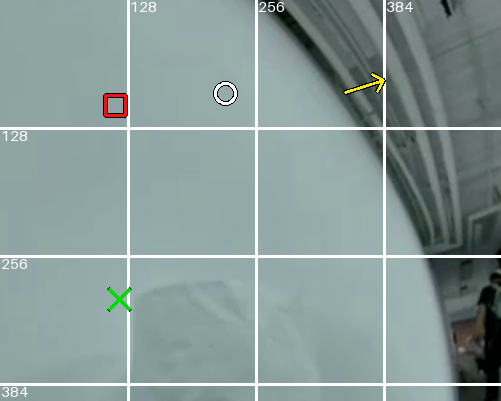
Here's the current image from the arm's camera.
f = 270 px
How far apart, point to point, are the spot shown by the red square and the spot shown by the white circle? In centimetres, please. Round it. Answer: 18 centimeters
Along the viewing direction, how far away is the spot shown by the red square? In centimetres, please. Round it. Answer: 19 centimeters
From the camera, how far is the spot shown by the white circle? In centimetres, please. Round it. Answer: 35 centimeters
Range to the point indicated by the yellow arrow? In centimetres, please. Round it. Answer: 161 centimeters
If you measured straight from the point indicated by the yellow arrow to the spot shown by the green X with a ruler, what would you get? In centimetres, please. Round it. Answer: 189 centimeters
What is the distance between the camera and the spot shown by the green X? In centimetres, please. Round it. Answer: 13 centimeters
